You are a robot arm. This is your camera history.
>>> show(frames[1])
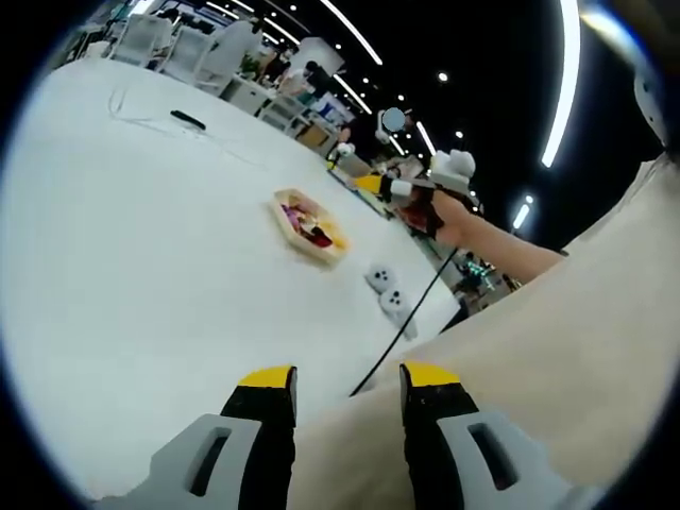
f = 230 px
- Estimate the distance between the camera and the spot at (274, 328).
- Approximately 10.2 in
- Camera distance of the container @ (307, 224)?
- Approximately 18.5 in
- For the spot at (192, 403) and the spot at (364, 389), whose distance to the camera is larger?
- The spot at (364, 389)
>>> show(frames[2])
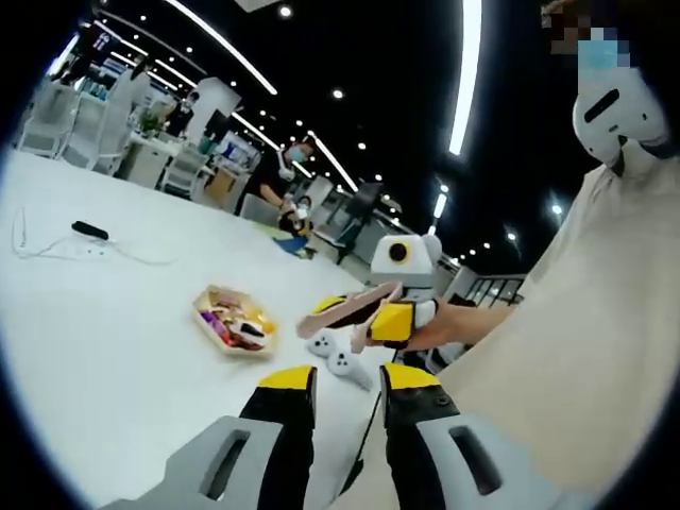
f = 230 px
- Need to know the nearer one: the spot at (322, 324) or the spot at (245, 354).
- The spot at (322, 324)
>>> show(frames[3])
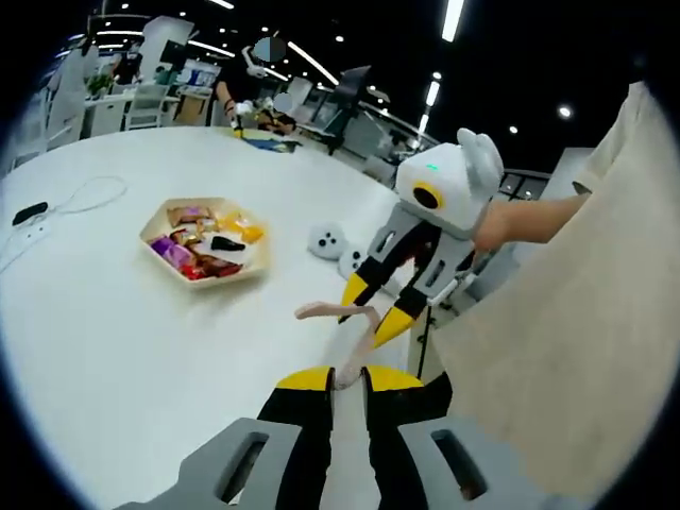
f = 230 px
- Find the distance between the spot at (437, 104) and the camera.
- Approximately 141.5 in
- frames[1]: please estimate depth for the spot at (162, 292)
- Approximately 6.7 in
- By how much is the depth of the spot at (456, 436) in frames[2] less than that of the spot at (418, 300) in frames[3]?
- 5.3 in
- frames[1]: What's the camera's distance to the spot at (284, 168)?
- Approximately 26.3 in
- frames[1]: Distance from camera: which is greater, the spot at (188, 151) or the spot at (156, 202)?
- The spot at (188, 151)
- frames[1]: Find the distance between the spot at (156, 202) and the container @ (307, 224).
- Approximately 12.1 in
